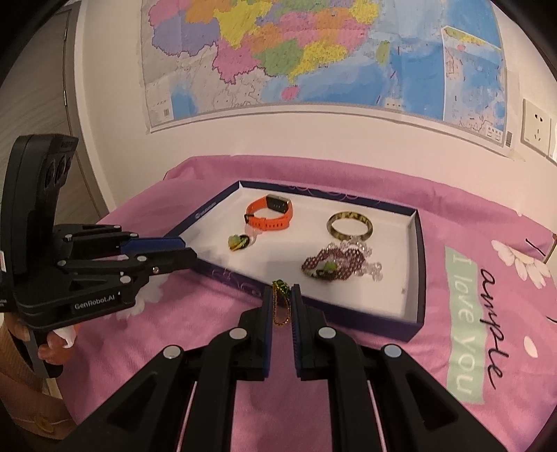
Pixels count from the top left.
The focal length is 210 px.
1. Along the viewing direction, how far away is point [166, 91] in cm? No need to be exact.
43
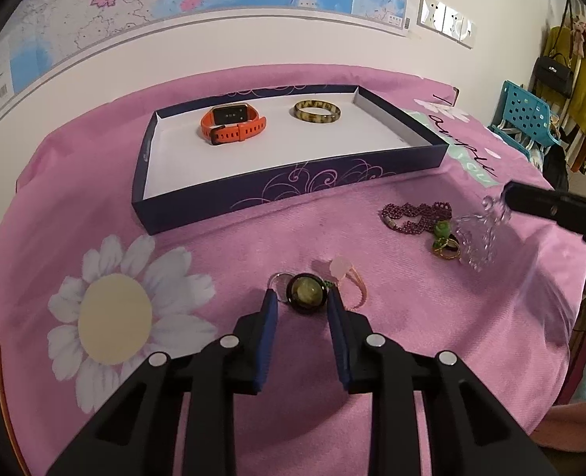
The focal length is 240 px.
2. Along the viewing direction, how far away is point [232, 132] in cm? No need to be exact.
22
